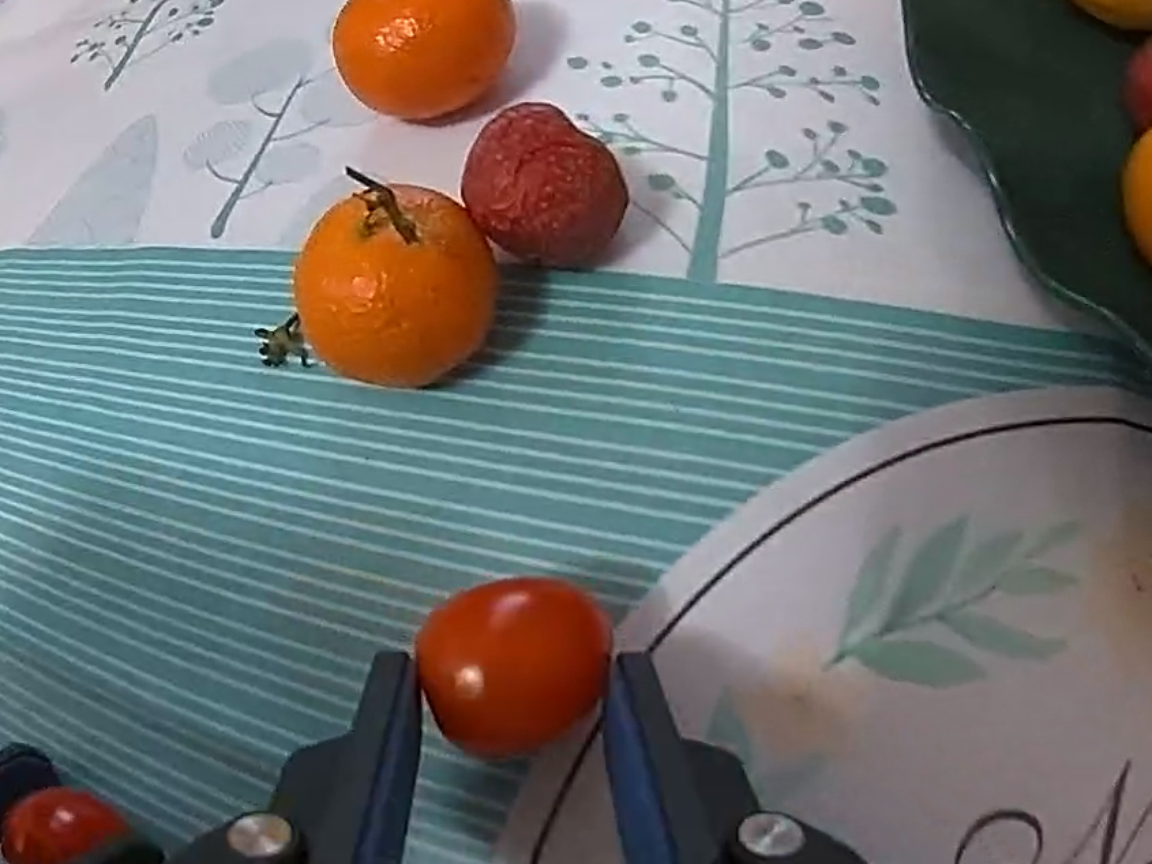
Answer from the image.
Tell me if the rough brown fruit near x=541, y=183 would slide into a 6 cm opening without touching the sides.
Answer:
yes
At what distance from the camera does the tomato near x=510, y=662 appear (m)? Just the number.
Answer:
0.113
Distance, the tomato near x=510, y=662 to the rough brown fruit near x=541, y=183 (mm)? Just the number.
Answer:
86
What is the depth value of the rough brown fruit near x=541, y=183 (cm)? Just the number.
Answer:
14.7
